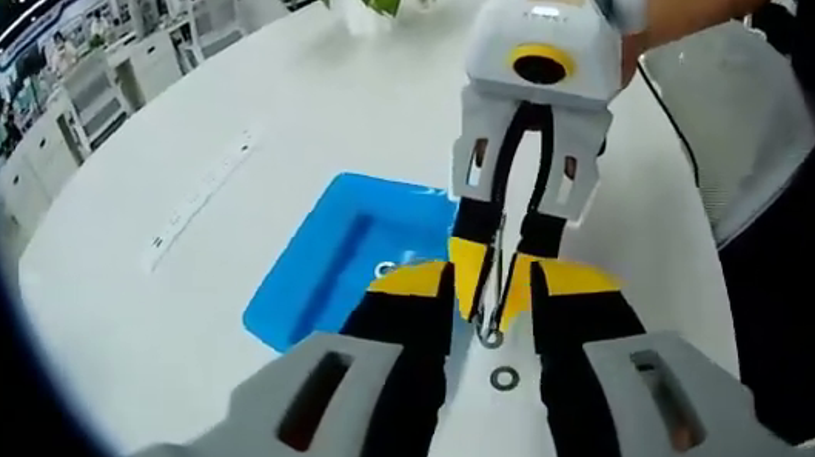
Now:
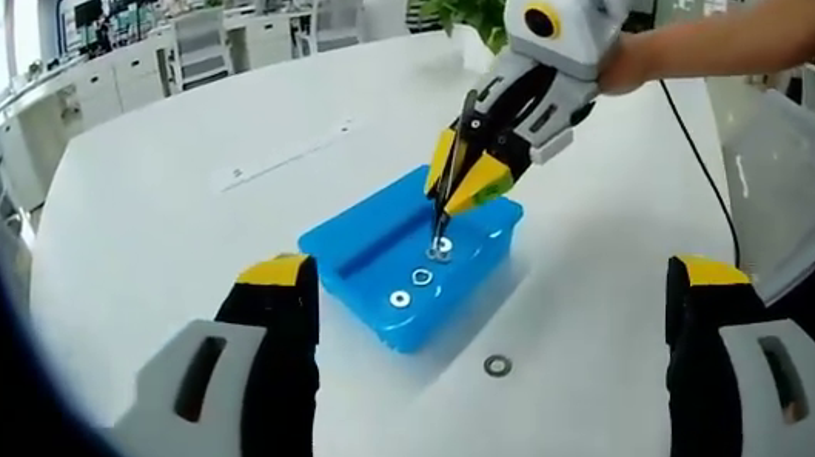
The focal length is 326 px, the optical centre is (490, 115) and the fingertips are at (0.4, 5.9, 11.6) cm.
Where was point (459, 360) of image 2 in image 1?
[463, 385]
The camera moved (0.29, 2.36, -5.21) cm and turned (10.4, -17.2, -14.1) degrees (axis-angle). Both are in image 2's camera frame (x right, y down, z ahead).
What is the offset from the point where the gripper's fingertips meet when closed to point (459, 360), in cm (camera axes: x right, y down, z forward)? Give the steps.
Same point in image 1: (463, 385)
Lens distortion: too large to triangulate
Depth ≈ 18.7 cm
Right of the camera ≈ -2.2 cm
Down from the camera ≈ 17.9 cm
From the fingertips = (right, down, depth) - fingertips = (-2.2, 17.9, 18.7) - (0.4, 5.9, 11.6) = (-2.6, 12.0, 7.1) cm
If I closed now, would that point be between the fingertips? no
